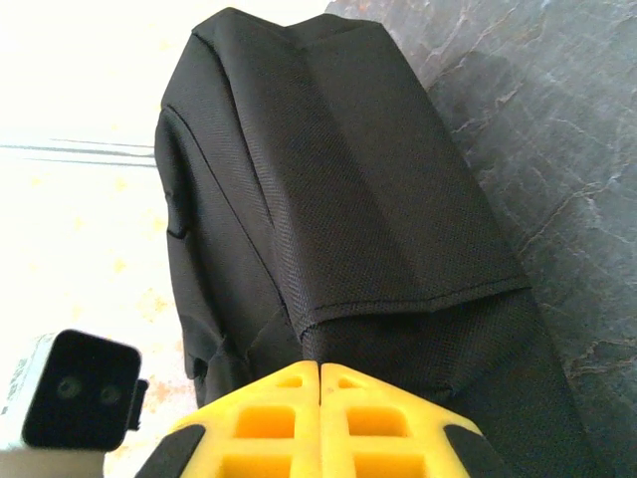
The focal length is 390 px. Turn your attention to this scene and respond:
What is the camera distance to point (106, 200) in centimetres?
66.3

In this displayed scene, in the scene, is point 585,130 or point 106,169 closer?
point 585,130

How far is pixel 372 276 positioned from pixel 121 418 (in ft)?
0.43

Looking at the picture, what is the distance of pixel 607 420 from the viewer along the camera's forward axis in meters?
0.16

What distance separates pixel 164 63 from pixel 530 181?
0.45m

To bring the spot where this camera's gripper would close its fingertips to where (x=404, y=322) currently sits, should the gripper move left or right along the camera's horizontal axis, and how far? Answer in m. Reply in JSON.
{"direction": "right", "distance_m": 0.024}

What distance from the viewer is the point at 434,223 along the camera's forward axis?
133 mm

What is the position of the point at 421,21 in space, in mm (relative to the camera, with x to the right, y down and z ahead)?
(66, -144, 259)

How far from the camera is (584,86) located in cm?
16.5

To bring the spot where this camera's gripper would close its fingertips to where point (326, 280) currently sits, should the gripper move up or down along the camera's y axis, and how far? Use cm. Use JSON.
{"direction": "up", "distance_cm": 2.2}

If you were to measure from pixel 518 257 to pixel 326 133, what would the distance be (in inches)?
4.65

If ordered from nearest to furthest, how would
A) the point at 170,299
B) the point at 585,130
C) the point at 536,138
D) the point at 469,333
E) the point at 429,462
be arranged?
the point at 429,462 < the point at 469,333 < the point at 585,130 < the point at 536,138 < the point at 170,299

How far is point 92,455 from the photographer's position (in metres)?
0.16

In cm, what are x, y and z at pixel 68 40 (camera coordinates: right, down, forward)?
(-28.2, -21.6, 42.7)

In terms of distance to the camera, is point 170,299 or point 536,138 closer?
point 536,138

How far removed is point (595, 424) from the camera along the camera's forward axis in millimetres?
162

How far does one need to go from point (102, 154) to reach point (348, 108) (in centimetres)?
63.5

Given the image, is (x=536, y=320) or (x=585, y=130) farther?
(x=585, y=130)

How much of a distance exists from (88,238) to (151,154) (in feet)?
0.58

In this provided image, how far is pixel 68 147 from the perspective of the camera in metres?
0.64

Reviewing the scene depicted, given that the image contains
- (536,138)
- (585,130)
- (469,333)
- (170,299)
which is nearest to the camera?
(469,333)

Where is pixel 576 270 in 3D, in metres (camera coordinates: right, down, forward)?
(0.111, 0.015, 0.169)

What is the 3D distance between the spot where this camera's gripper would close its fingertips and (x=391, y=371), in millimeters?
29

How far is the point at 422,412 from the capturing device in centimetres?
6.8

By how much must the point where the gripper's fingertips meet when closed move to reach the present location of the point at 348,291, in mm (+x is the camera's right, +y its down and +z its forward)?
(7, -19, 21)

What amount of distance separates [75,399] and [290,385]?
12.4 cm

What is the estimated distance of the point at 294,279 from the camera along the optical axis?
117 millimetres
